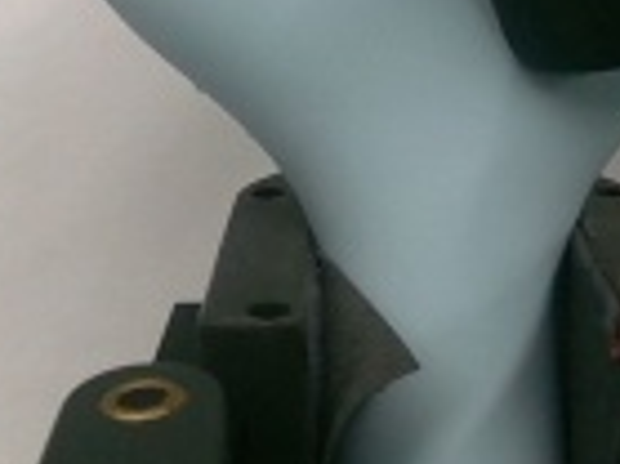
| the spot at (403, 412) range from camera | 9 centimeters |
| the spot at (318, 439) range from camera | 9 centimeters |
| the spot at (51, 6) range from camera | 24 centimeters |
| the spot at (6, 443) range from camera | 18 centimeters |
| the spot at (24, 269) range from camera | 20 centimeters |
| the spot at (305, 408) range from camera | 8 centimeters |
